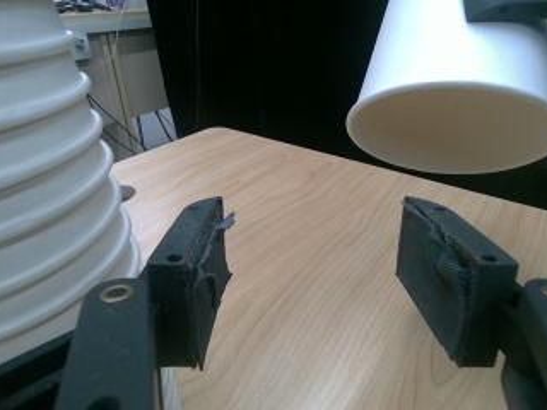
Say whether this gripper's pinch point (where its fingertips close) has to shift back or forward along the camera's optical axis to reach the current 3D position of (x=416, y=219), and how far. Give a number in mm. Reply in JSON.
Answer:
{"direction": "back", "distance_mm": 20}

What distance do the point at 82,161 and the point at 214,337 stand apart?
17.8 centimetres

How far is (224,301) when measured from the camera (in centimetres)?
28.5

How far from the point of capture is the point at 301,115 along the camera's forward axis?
56.39 inches

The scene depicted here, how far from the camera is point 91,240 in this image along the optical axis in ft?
0.39

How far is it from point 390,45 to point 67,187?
13.8 cm

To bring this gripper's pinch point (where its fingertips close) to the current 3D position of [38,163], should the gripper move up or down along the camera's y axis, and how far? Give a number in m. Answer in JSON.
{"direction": "up", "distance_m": 0.019}

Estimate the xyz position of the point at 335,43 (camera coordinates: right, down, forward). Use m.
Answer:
(0.204, -0.529, 1.213)

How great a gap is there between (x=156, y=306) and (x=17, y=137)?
5.9 cm

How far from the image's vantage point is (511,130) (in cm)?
15.5

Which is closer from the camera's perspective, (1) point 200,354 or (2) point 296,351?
(1) point 200,354

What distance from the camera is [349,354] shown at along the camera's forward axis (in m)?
0.24

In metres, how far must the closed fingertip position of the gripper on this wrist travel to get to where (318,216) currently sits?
0.28

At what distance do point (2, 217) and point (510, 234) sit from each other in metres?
0.39

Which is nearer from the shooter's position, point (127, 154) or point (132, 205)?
point (132, 205)

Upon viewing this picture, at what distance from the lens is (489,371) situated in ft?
0.75

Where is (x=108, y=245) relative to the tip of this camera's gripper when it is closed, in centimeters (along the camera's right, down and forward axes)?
(-6.7, 0.7, 1.6)

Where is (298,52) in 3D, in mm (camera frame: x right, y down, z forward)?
(88, -545, 1321)

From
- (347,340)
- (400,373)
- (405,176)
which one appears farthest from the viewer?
(405,176)

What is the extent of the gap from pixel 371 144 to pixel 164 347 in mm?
142

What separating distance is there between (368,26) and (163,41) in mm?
782

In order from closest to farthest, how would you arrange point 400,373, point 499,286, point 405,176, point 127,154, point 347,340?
point 499,286
point 400,373
point 347,340
point 405,176
point 127,154

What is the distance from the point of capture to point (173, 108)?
1.57m

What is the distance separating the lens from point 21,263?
10.3 centimetres

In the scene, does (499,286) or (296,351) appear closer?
(499,286)

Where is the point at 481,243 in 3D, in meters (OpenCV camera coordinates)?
(0.043, 0.008, 0.076)

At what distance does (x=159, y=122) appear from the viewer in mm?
1836
